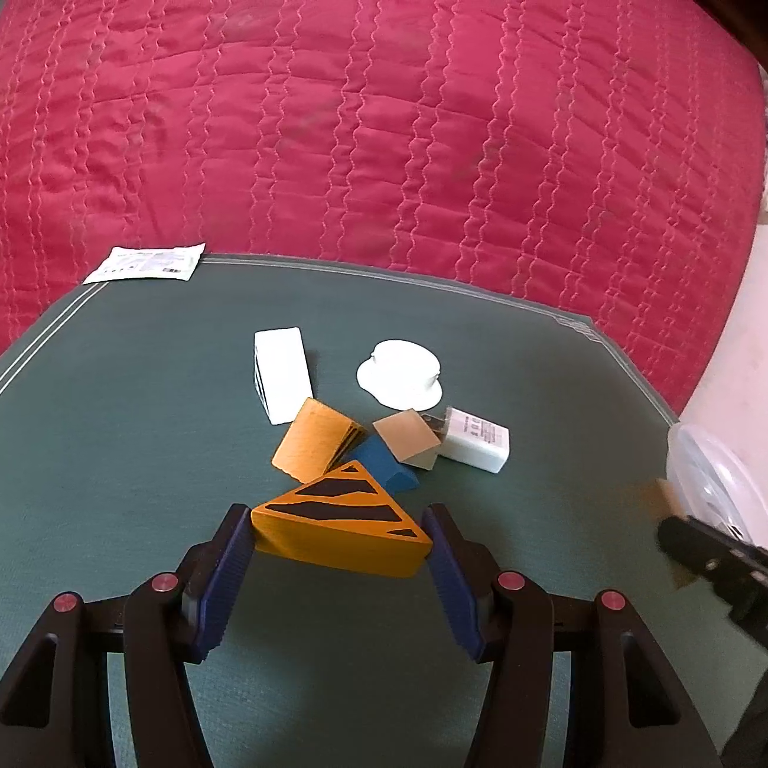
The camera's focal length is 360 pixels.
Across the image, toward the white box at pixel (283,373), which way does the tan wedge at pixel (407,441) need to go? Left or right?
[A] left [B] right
[A]
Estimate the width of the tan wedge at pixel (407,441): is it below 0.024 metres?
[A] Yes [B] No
[B]
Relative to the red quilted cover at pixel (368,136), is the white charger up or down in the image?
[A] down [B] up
[A]
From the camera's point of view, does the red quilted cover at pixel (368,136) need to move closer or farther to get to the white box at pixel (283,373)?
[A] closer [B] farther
[A]
